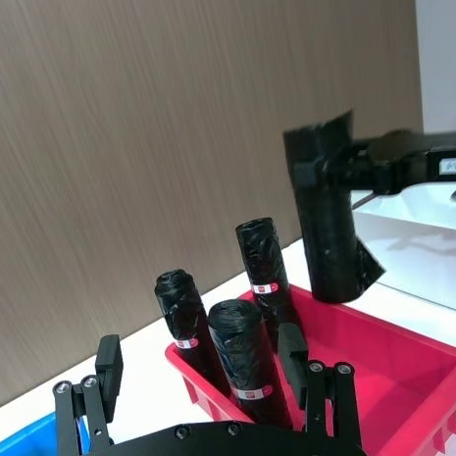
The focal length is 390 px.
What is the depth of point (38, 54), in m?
0.475
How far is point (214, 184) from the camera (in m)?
0.623
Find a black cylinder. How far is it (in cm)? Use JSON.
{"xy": [235, 321], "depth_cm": 29.0}
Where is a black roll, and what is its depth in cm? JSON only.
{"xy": [259, 245], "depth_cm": 42.5}
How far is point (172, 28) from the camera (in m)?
0.544
